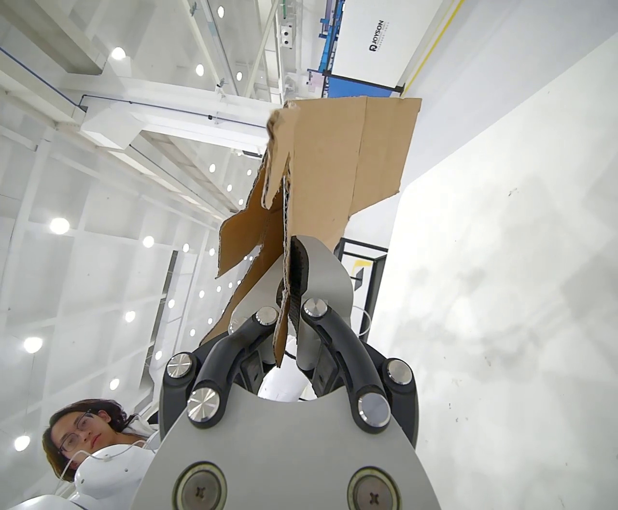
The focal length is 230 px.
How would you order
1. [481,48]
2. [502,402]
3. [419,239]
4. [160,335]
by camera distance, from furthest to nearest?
[160,335] > [481,48] > [419,239] > [502,402]

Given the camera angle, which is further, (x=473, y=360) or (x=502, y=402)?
(x=473, y=360)

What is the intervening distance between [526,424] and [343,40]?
374.2cm

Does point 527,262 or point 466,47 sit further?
point 466,47

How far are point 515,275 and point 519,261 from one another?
1.7 centimetres

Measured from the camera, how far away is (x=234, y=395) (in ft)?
0.206

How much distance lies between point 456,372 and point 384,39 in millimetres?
3575

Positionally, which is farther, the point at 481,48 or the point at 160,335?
the point at 160,335

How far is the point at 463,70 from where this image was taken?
1.699 metres

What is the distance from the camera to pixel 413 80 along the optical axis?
2.819 m

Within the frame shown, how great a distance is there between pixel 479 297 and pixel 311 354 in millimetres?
332

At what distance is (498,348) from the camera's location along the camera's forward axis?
252 mm

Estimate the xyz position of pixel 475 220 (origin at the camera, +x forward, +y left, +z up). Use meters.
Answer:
(0.344, -0.283, 0.038)

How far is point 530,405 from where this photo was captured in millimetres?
196

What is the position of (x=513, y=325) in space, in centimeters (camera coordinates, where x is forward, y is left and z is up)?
(24.0, -24.9, -9.0)

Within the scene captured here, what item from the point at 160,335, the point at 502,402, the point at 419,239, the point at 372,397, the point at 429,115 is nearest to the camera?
the point at 372,397

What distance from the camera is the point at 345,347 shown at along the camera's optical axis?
72 mm

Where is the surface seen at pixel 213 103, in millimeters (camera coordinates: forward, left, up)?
(3238, 1141, 2000)

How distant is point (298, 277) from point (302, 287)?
1.3 centimetres

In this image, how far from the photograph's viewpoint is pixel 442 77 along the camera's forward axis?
2.020m

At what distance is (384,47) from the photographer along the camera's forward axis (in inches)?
105.74

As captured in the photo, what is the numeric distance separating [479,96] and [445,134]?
39.6cm

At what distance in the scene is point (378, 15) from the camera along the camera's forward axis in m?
2.329
